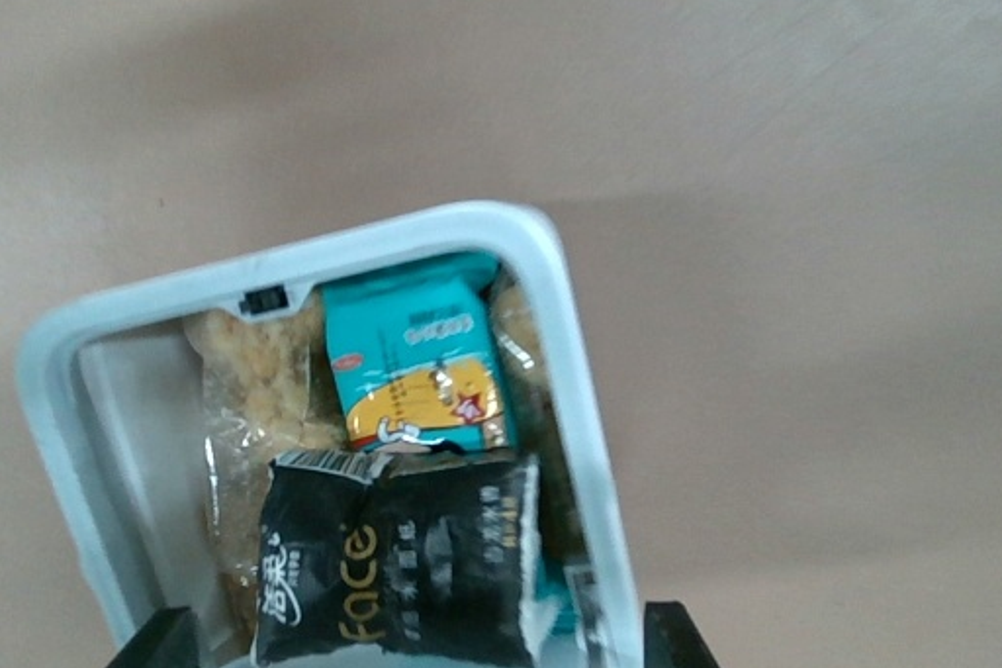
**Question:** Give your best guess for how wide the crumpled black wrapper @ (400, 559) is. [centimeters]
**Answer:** 5.2 cm

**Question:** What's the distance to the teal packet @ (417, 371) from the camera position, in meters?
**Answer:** 0.210 m

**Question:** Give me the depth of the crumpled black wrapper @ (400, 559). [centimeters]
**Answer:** 19.3 cm

